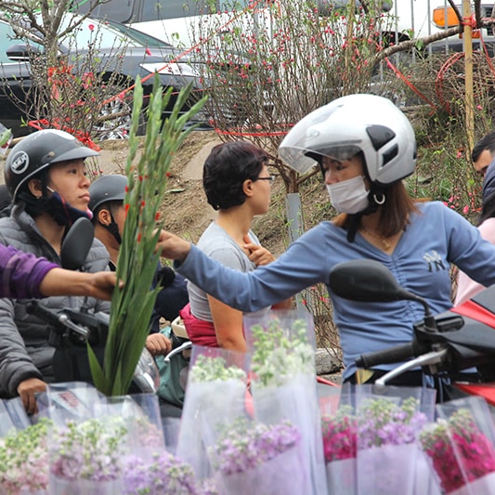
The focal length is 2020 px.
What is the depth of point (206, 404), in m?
4.921
